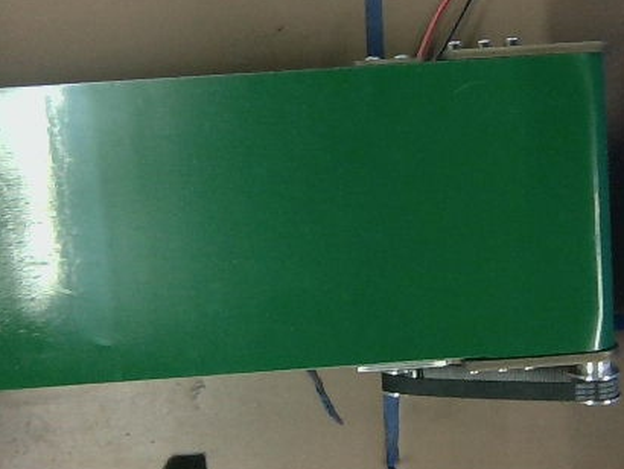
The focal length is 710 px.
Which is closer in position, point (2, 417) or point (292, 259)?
point (292, 259)

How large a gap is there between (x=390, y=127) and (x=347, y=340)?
0.108 metres

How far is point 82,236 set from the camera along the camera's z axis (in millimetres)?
358

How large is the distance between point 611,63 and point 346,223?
0.617 ft

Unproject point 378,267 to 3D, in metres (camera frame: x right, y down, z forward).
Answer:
(0.033, 0.016, 0.352)

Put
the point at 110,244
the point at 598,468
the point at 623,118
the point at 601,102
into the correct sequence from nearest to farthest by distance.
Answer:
the point at 601,102 < the point at 110,244 < the point at 623,118 < the point at 598,468

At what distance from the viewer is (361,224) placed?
1.148ft

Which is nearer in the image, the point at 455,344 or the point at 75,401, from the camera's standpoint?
the point at 455,344

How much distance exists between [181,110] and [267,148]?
4.5 centimetres

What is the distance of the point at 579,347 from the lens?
348mm

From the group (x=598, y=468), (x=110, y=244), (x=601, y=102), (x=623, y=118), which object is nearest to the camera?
(x=601, y=102)

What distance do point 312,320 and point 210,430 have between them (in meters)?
0.128

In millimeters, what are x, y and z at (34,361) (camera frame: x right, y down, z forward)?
(-137, 63, 364)

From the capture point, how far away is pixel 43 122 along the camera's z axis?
1.151 feet

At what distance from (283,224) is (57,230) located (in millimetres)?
111

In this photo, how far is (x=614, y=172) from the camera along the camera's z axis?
40.4 centimetres

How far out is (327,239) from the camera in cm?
35.2

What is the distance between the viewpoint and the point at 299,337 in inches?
14.03

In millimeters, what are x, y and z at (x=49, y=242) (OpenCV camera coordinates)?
(-129, 4, 359)

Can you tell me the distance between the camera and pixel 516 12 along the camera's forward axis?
396mm

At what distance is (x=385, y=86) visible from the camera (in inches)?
13.33

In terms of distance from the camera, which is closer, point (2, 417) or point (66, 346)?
point (66, 346)

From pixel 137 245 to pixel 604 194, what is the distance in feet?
0.767
